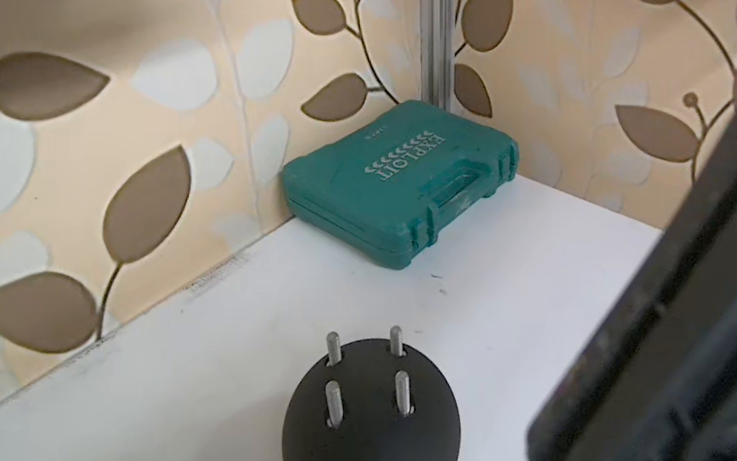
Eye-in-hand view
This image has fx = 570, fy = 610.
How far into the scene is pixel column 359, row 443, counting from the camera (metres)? 0.343 m, roughly.
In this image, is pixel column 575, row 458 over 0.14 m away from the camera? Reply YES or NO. NO
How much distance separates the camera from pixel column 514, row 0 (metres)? Looks like 0.724 m.
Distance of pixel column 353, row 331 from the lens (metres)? The depth is 0.552 m.
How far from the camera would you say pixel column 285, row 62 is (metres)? Close to 0.655 m.
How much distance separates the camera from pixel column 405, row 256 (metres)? It's about 0.603 m away.
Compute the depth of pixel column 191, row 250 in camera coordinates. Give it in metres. Approximately 0.644 m.
